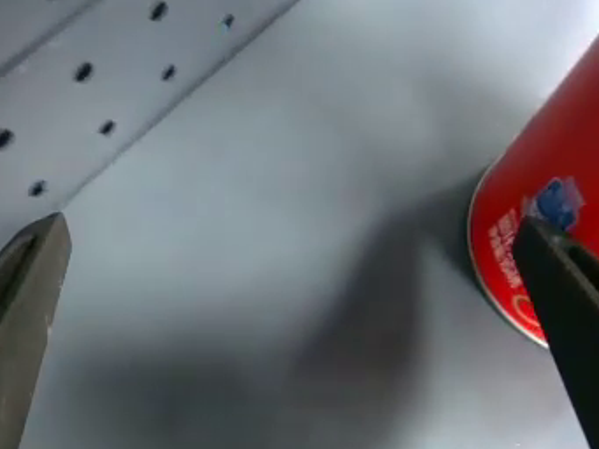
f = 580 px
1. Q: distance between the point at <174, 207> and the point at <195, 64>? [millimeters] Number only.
47
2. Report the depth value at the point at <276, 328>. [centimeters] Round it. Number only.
17
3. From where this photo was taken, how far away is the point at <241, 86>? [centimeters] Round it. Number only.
20
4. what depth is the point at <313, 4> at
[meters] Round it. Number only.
0.21
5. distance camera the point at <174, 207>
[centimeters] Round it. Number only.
18
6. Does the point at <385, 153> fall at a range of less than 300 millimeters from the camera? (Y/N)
Y
